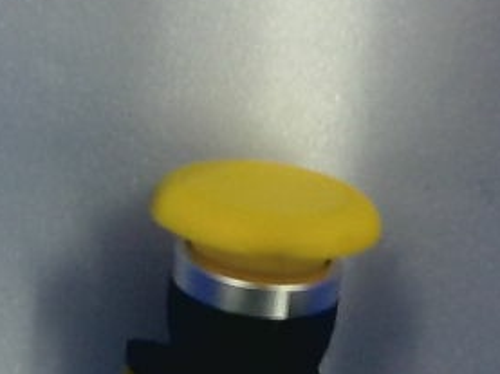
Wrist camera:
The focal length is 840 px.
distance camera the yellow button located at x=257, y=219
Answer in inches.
Roughly 5.5 inches from the viewpoint.
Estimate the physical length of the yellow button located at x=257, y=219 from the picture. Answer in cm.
My estimate is 4.0 centimetres.
